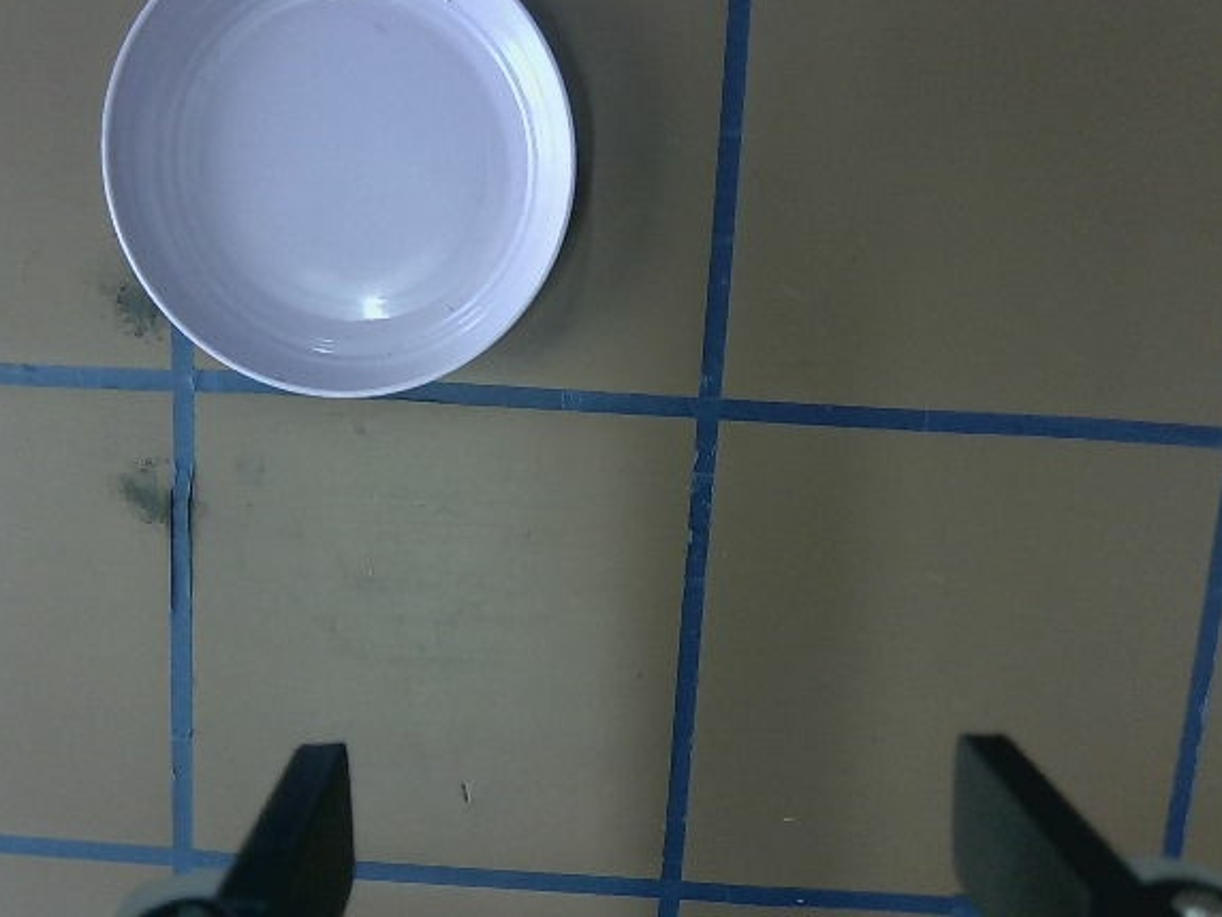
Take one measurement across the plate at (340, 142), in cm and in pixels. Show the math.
Real span ≈ 19.7 cm
Edge pixels: (103, 152), (573, 152)
Span in the image = 573 - 103 = 470 px
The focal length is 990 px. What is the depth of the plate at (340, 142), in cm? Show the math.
Depth = focal length × real span / span in the image = 990 × 19.7 / 470 = 41.5 cm
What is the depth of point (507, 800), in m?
0.478
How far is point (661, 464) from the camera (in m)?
0.453
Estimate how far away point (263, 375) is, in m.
0.426
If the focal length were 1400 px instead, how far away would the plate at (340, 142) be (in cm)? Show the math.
Depth = focal length × real span / span in the image = 1400 × 19.7 / 470 = 58.7 cm
